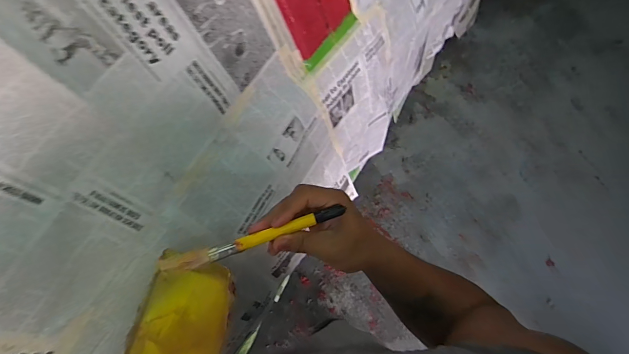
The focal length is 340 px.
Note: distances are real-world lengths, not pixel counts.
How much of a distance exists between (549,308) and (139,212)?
165.6cm

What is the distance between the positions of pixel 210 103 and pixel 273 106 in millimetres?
121

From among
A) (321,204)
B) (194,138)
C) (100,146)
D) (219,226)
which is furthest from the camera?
(219,226)

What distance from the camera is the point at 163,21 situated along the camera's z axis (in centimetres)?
39.7

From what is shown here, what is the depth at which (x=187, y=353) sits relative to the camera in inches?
16.24

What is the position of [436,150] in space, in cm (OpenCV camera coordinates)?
(65.9, -14.4, 185.1)

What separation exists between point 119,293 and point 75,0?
13.59 inches

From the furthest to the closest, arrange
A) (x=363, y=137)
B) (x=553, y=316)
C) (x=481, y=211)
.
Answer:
(x=481, y=211) → (x=553, y=316) → (x=363, y=137)

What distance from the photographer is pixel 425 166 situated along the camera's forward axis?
1.79m

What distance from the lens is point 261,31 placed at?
0.51 m

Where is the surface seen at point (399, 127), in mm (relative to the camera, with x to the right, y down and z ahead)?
(461, -269, 1861)

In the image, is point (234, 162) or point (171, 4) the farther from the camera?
point (234, 162)

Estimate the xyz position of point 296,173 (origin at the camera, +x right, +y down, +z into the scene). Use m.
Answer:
(-0.034, -0.006, 0.635)

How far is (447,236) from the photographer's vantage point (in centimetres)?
161.0

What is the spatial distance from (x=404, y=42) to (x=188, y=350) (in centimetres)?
82.8

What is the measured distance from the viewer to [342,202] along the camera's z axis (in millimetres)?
360

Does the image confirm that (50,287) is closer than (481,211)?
Yes

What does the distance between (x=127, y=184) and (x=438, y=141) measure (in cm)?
173.1

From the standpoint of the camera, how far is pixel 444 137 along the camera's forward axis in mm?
1894

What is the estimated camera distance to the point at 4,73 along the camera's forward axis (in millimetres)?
300

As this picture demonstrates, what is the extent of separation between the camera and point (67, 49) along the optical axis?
1.099 feet

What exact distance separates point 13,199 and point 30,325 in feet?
0.50

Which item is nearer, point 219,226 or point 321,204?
point 321,204
